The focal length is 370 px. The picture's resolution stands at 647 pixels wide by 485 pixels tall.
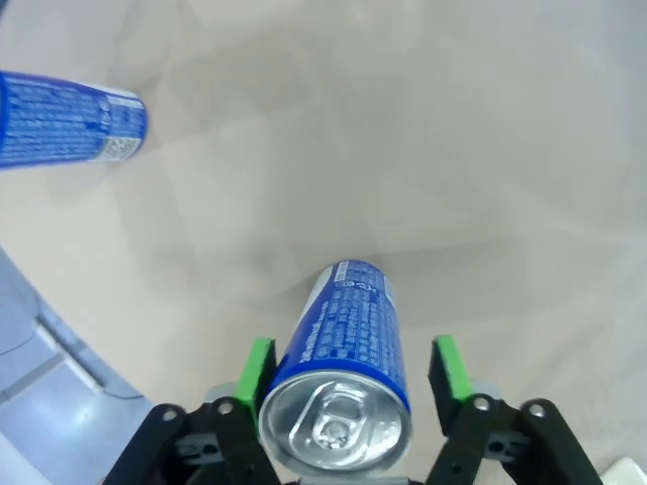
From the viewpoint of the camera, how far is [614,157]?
187 mm

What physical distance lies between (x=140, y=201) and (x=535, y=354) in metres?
0.306

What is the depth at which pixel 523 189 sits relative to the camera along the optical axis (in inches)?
8.01

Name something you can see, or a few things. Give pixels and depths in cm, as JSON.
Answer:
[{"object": "can", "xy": [349, 353], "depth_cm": 11.5}]

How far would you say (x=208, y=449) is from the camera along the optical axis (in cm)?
9.0

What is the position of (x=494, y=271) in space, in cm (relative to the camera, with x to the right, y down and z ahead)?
(11.1, 1.4, 21.8)

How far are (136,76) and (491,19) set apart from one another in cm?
24.4

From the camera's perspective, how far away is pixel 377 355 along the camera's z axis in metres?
0.118

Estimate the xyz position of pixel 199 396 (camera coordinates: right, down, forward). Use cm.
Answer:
(-10.1, 12.1, 27.4)

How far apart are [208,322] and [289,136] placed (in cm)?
14.3

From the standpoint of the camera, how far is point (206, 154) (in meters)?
0.227

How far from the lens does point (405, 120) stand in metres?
0.205

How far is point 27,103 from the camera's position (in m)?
0.122

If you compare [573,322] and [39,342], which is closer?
[573,322]

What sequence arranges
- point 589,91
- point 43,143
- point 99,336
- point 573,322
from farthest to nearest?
point 99,336
point 573,322
point 589,91
point 43,143

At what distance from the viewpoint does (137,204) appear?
0.794ft

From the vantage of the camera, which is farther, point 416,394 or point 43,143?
point 416,394

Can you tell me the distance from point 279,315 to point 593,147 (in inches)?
9.58
